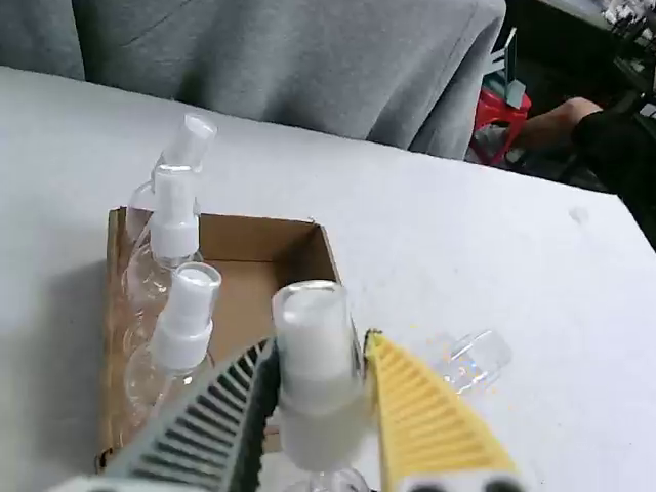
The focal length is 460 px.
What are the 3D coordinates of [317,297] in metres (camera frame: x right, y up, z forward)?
(0.000, -0.014, 0.117)

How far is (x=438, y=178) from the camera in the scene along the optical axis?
0.484m

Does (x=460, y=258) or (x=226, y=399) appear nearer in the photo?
(x=226, y=399)

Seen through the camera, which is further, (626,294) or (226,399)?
(626,294)

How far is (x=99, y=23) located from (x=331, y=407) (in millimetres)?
401

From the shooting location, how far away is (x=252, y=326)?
0.313 m

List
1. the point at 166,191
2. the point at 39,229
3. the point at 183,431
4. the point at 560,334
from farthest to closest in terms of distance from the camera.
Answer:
the point at 560,334
the point at 39,229
the point at 166,191
the point at 183,431

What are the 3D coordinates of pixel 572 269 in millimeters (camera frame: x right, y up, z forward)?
(267, -28, 489)

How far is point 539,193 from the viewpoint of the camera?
543 millimetres

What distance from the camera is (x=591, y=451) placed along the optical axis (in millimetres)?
376

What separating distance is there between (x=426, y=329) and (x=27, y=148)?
0.329 meters

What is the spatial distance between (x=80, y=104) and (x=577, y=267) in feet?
1.637

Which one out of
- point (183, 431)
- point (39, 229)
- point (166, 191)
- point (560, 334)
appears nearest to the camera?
point (183, 431)

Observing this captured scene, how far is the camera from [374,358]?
0.382 feet

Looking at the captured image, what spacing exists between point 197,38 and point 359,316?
27.3cm

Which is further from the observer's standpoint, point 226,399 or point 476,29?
point 476,29

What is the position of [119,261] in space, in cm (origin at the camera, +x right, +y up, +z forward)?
(-11.3, -1.1, 26.7)

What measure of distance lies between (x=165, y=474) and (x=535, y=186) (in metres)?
0.558

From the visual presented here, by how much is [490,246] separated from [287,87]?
25.1 cm

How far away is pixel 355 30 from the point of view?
418 mm

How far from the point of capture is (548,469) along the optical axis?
1.154ft

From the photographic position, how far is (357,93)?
1.519 ft

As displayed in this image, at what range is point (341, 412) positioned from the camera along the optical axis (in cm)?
12.1
